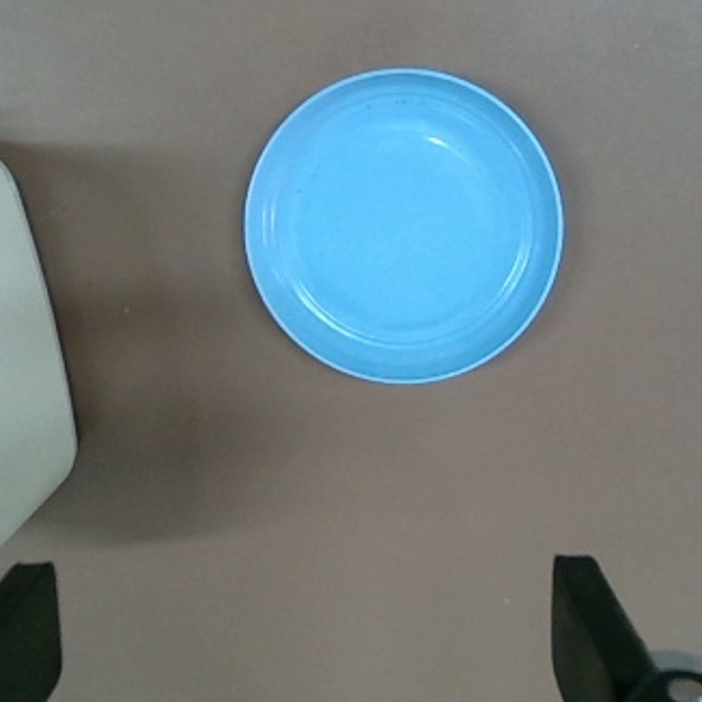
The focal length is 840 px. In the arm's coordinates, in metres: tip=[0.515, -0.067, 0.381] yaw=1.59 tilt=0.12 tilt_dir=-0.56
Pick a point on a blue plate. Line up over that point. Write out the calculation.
Blue plate: pixel (403, 220)
Going straight down, the gripper lands at: (387, 246)
Gap right in the image ≈ 0.011 m
Gap up in the image ≈ 0.017 m
Image right, in the arm's axes = (cos(yaw), sin(yaw)) = (cos(1.59), sin(1.59)) = (-0.019, 1.000)
Image up, in the arm's axes = (-sin(yaw), cos(yaw)) = (-1.000, -0.019)
Move = gap right × image right + gap up × image up = 0.011 × (-0.019, 1.000) + 0.017 × (-1.000, -0.019) = (-0.017, 0.011) m
Target = tip + move = (0.515, -0.067) + (-0.017, 0.011) = (0.498, -0.056) m
Distance to move = √((-0.017)² + 0.011²) = 0.02025 m
Lined up to begin with (within 0.02 m)? 0.02025 ≥ 0.02, so no
